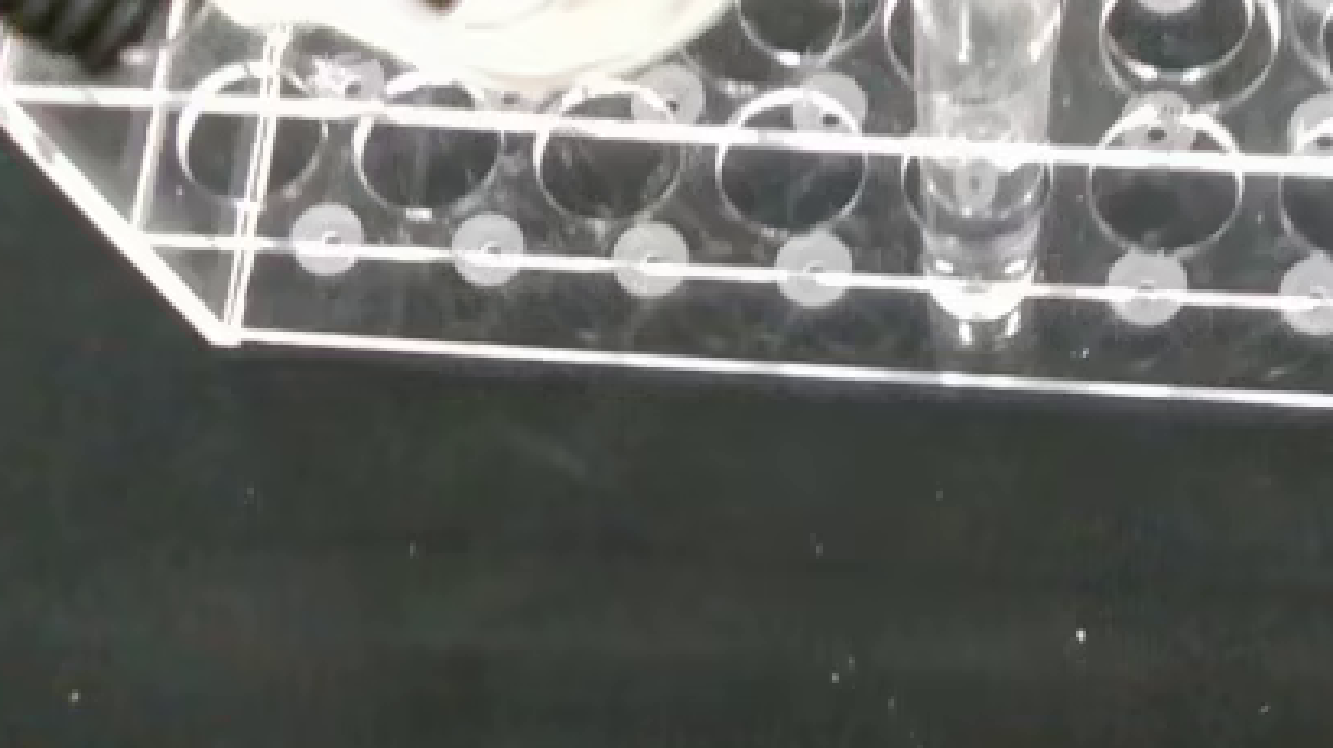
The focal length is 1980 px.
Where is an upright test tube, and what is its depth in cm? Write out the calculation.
Location: (976, 79)
Edge pixels: (918, 115), (1048, 115)
Apparent size = 1048 − 918 = 130 px
Physical size ≈ 1.5 cm
Depth = focal length × physical size ÷ apparent size = 1980 × 1.5 ÷ 130 = 22.8 cm
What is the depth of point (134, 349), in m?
0.295
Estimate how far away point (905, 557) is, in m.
0.281
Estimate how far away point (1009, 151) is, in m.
0.235
